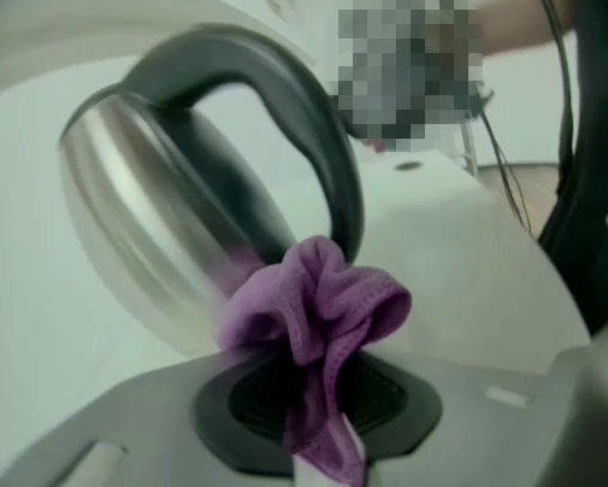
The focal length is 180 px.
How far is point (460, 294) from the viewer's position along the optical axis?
0.687 feet

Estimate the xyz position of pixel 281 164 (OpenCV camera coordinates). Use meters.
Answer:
(-0.083, -0.289, 0.634)

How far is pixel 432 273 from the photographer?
9.77 inches

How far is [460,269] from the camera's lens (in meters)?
0.236

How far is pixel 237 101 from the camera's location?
503 millimetres

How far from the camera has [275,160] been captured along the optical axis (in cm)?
62.3

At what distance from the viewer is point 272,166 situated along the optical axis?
62.8 cm

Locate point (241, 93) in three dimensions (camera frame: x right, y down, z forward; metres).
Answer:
(-0.210, -0.510, 0.503)

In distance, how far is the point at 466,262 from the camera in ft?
0.788

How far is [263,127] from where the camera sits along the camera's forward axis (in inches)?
22.37

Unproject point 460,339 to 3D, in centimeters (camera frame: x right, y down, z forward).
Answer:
(20.1, 12.0, 17.0)

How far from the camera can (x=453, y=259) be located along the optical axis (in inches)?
9.91

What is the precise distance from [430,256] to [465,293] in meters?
0.084
